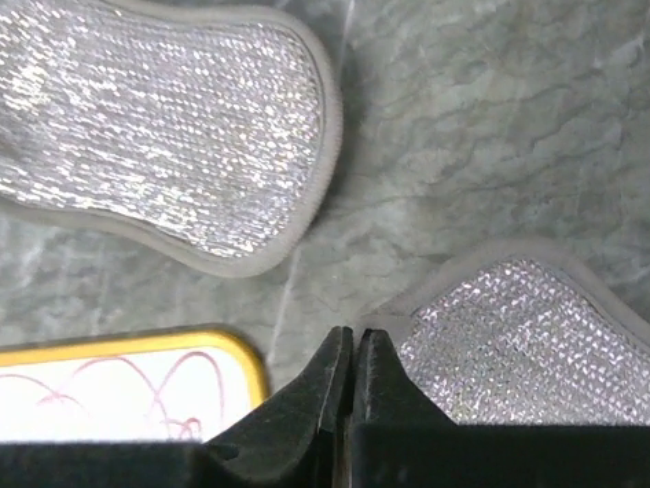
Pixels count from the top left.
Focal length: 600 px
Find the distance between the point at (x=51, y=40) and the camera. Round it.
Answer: 23 centimetres
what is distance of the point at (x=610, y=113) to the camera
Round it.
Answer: 19 centimetres
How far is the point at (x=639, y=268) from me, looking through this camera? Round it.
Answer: 19 centimetres
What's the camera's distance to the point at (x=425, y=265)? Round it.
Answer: 21 centimetres
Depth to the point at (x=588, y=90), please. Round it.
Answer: 19 centimetres
